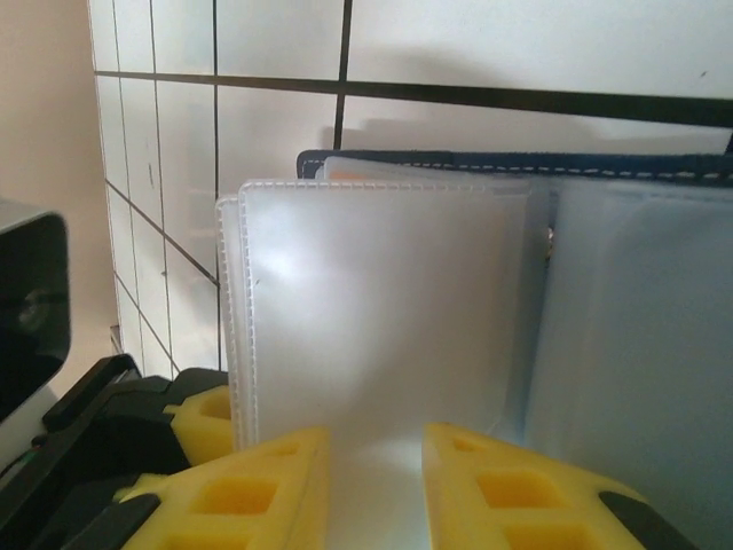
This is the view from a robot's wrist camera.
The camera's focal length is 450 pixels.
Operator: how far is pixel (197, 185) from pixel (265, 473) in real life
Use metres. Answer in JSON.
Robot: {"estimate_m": 0.21}
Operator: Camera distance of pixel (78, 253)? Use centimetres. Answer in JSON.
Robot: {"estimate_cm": 51}
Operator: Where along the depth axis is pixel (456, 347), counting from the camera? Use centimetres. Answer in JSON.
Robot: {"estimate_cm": 9}
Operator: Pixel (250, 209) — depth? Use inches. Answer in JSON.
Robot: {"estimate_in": 3}
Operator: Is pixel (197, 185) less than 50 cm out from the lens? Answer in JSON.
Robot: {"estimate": true}
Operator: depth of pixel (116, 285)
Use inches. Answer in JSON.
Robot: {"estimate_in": 20}
